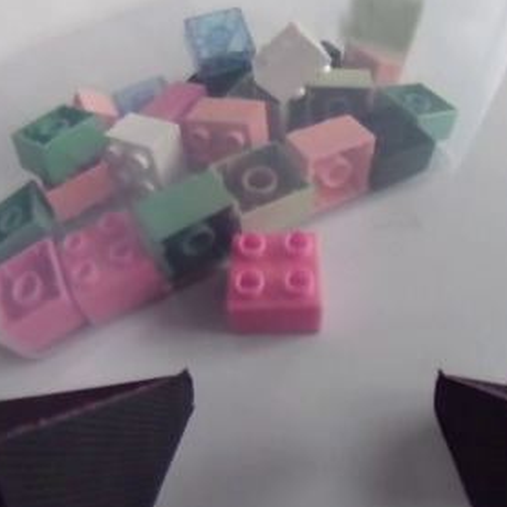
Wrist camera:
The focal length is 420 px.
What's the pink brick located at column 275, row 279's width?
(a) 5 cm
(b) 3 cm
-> b
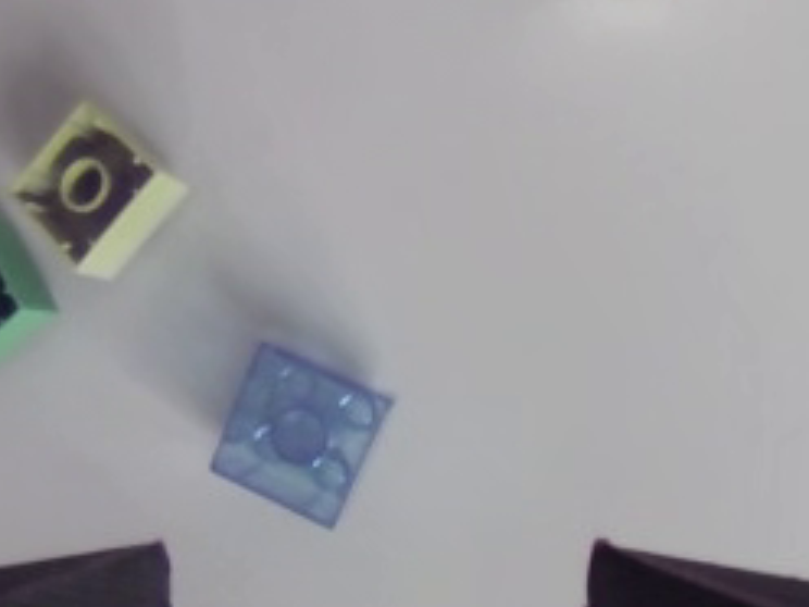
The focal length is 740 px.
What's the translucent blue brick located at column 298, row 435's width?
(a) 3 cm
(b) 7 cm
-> a
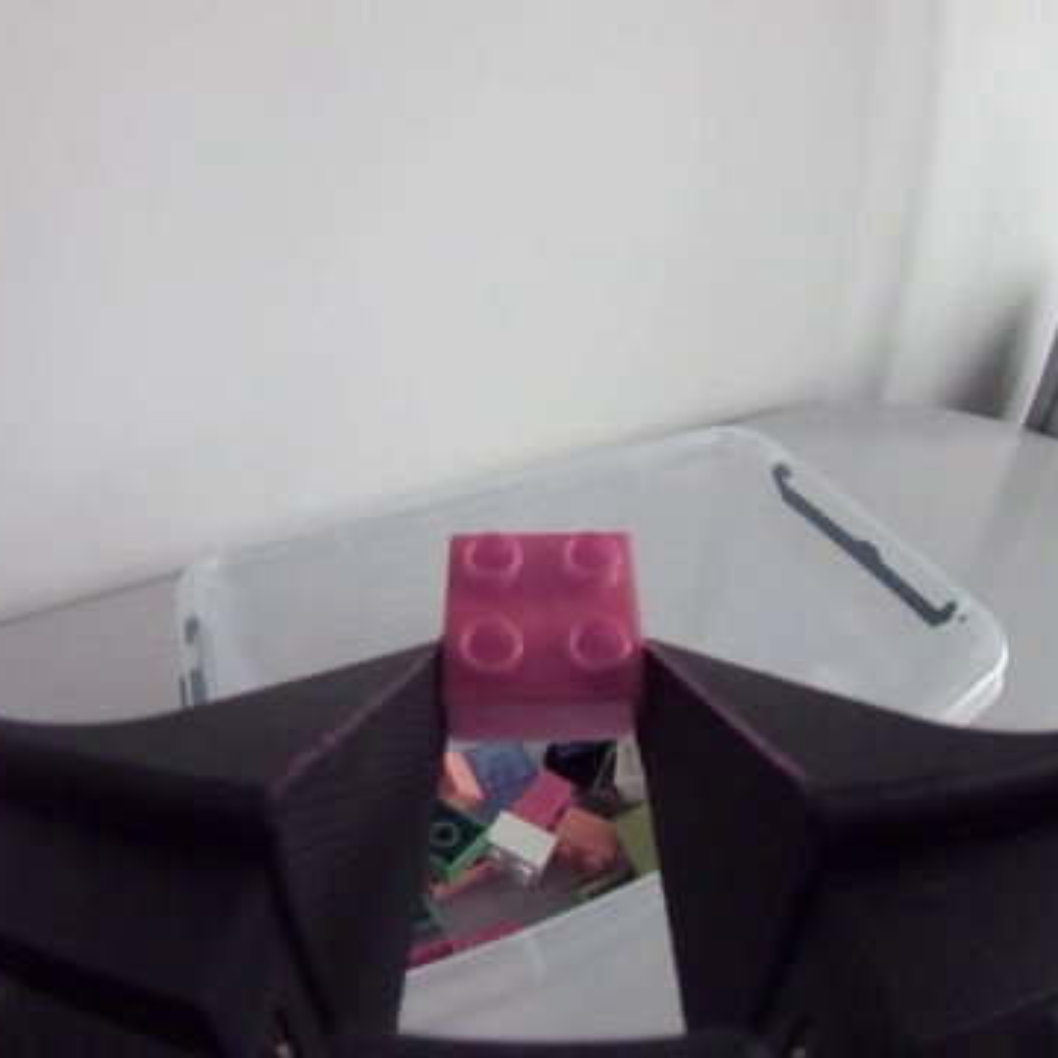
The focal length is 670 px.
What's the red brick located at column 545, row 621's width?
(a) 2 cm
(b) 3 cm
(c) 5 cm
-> b
